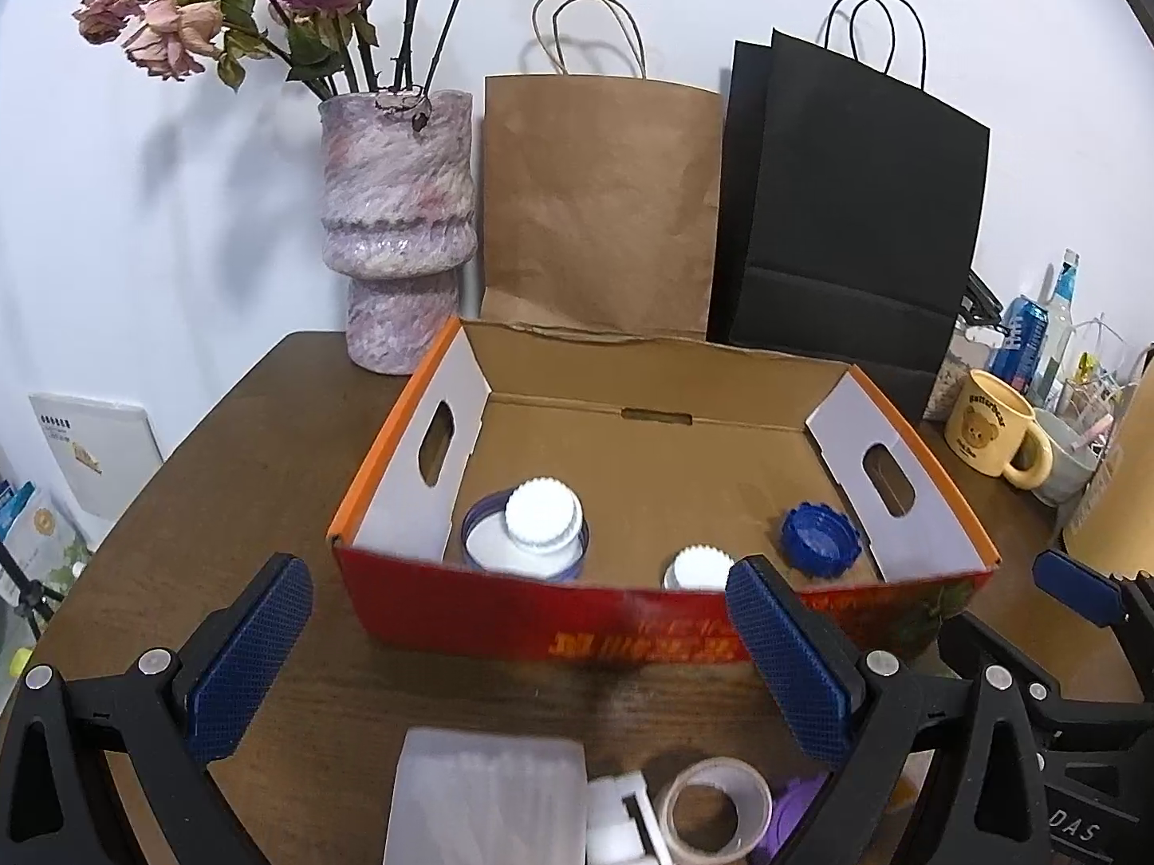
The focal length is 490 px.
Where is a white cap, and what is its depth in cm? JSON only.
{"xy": [545, 513], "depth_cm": 25.1}
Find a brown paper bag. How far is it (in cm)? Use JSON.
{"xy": [602, 171], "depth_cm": 35.9}
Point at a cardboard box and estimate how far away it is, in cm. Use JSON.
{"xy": [682, 442], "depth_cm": 35.3}
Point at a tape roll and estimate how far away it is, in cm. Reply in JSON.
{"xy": [730, 776], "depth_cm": 13.7}
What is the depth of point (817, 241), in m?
0.32
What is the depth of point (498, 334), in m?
0.36
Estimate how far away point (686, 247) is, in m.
0.38
